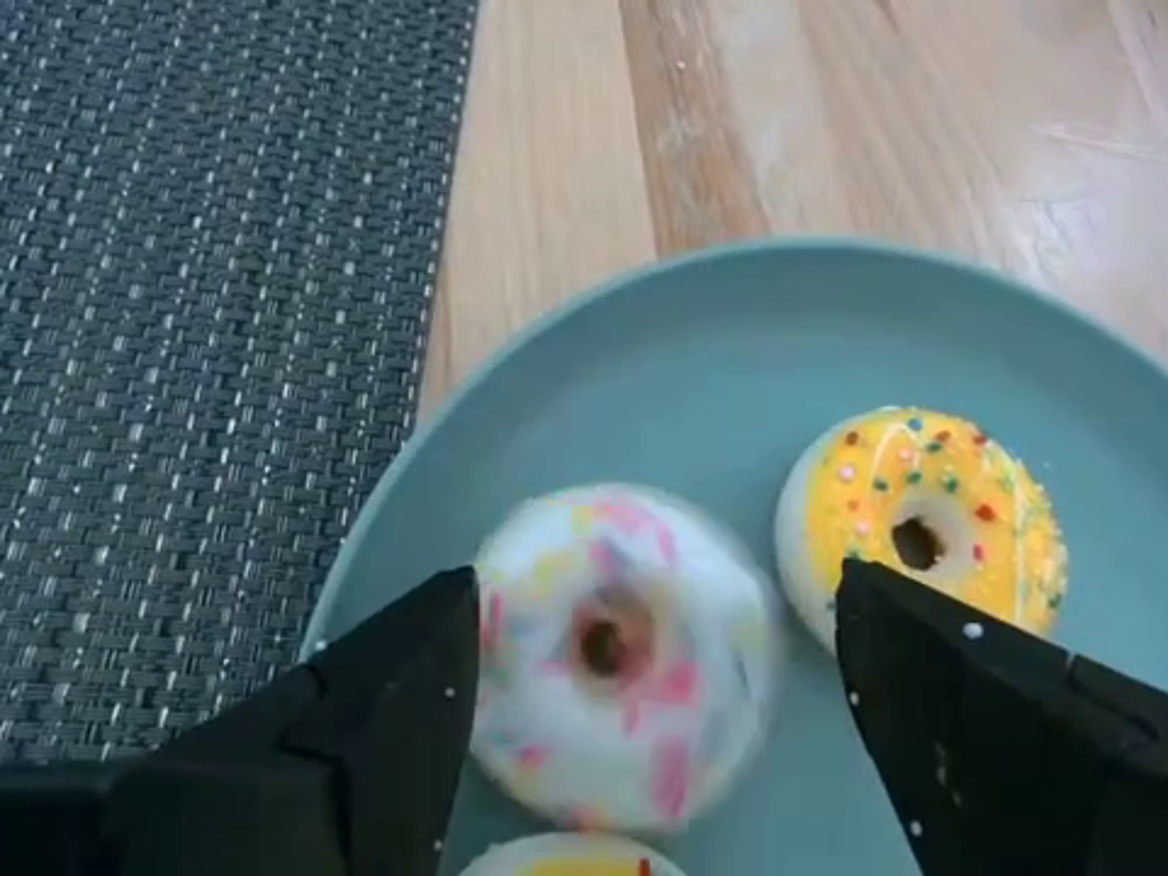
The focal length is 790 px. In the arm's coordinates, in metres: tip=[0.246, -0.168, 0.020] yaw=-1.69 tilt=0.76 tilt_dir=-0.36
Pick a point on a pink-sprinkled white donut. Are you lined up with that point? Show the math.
Pink-sprinkled white donut: pixel (621, 646)
Where the gripper would land, going straight down: (643, 589)
Error right in the picture ≈ -0.002 m
Error up in the picture ≈ -0.007 m
Picture right, in the arm's axes = (cos(yaw), sin(yaw)) = (cos(-1.69), sin(-1.69)) = (-0.119, -0.993)
Picture up, in the arm's axes = (-sin(yaw), cos(yaw)) = (0.993, -0.119)
Move = error right × picture right + error up × picture up = -0.002 × (-0.119, -0.993) + (-0.007) × (0.993, -0.119) = (-0.007, 0.003) m
Goal = tip + move = (0.246, -0.168) + (-0.007, 0.003) = (0.239, -0.165) m
Distance to move = √((-0.007)² + 0.003²) = 0.008 m
Lined up (within 0.02 m)? 0.008 < 0.02, so yes
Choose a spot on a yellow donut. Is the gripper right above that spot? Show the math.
Yellow donut: pixel (921, 517)
Where the gripper would land, going straight down: (643, 589)
Error right in the picture ≈ 0.050 m
Error up in the picture ≈ 0.015 m
Picture right, in the arm's axes = (cos(yaw), sin(yaw)) = (cos(-1.69), sin(-1.69)) = (-0.119, -0.993)
Picture up, in the arm's axes = (-sin(yaw), cos(yaw)) = (0.993, -0.119)
Move = error right × picture right + error up × picture up = 0.050 × (-0.119, -0.993) + 0.015 × (0.993, -0.119) = (0.009, -0.051) m
Goal = tip + move = (0.246, -0.168) + (0.009, -0.051) = (0.255, -0.219) m
Distance to move = √(0.009² + (-0.051)²) = 0.052 m
Lined up (within 0.02 m)? 0.052 ≥ 0.02, so no
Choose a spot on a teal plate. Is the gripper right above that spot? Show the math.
Teal plate: pixel (1157, 388)
Where the gripper would land, going straight down: (643, 589)
Error right in the picture ≈ 0.110 m
Error up in the picture ≈ 0.046 m
Picture right, in the arm's axes = (cos(yaw), sin(yaw)) = (cos(-1.69), sin(-1.69)) = (-0.119, -0.993)
Picture up, in the arm's axes = (-sin(yaw), cos(yaw)) = (0.993, -0.119)
Move = error right × picture right + error up × picture up = 0.110 × (-0.119, -0.993) + 0.046 × (0.993, -0.119) = (0.033, -0.115) m
Goal = tip + move = (0.246, -0.168) + (0.033, -0.115) = (0.279, -0.283) m
Distance to move = √(0.033² + (-0.115)²) = 0.120 m
Lined up (within 0.02 m)? 0.120 ≥ 0.02, so no
